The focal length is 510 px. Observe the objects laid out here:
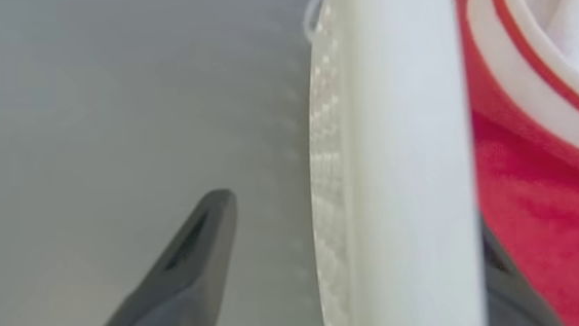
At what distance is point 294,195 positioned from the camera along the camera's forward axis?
191 mm

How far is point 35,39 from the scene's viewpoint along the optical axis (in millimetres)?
174

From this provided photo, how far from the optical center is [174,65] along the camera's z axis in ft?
0.60

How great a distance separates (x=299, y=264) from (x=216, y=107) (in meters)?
0.07

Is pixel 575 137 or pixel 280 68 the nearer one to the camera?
pixel 575 137

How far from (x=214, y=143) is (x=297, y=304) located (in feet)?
0.23

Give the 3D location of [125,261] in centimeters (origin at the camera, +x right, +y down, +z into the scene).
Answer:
(-5.8, 3.5, 18.1)

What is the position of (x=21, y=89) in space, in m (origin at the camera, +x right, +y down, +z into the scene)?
(-0.090, -0.025, 0.174)

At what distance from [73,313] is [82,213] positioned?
36 millimetres

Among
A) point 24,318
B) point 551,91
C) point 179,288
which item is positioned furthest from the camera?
point 24,318

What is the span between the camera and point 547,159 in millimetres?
123

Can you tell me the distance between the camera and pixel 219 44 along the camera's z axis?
18.5 cm

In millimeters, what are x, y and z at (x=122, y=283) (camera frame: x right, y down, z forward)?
(-60, 43, 181)

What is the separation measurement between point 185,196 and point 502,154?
0.11 metres

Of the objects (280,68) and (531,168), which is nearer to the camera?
(531,168)

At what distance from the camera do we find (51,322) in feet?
0.58

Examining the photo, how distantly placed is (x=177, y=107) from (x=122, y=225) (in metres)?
0.05

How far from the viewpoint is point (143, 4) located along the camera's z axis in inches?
7.09

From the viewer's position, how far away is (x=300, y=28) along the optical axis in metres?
0.19

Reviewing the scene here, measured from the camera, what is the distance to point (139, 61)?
0.592 ft

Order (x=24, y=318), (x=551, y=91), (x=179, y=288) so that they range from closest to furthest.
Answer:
(x=179, y=288) → (x=551, y=91) → (x=24, y=318)

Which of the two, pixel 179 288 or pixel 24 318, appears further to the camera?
pixel 24 318
